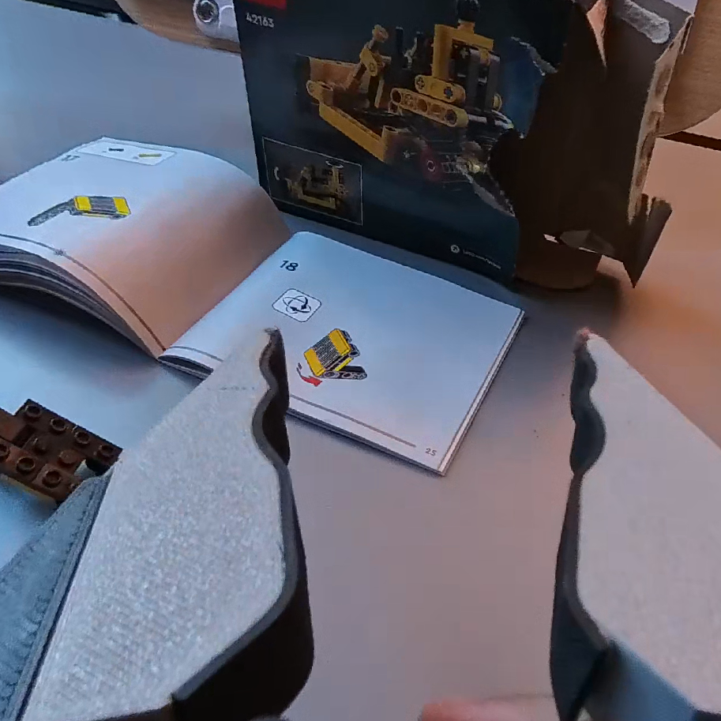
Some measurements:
Length of the straight line joining pixel (568, 580) and pixel (152, 623), in centimeters? Answer: 4.8
What is the depth value of pixel (152, 623), in centimeters? Answer: 7.2
Find the distance between pixel (347, 232) and the camera. I need it in centimeters. Answer: 32.8
What is the direct line distance between pixel (347, 232) and pixel (662, 696), in centimeters? Answer: 28.9
I'm wondering how far pixel (345, 137) is from pixel (456, 670). I need it in centimeters. Answer: 22.4
How far off is pixel (662, 696) from whoever took this picture, in centimeters? Answer: 5.9
Which one is more in the foreground, pixel (456, 670) or pixel (568, 580)? Answer: pixel (568, 580)
